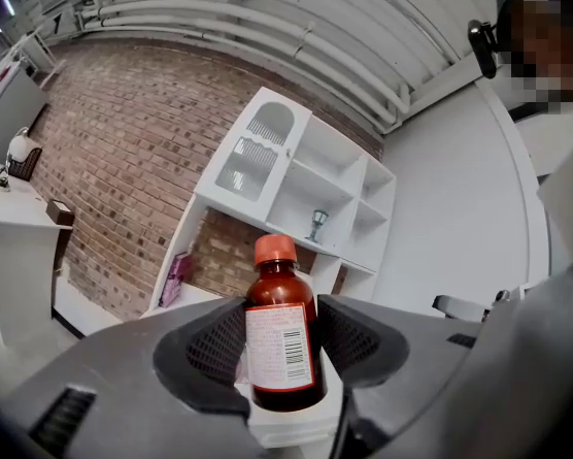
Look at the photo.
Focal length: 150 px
I'm trying to tell which is farther from the camera, the surface at (244, 121) or the bottle. (Use "N/A" if it's out of view.)
The surface at (244, 121) is deeper.

Please report the distance between the lens and the surface at (379, 97). (in centimeters)
106.1 centimeters or so.

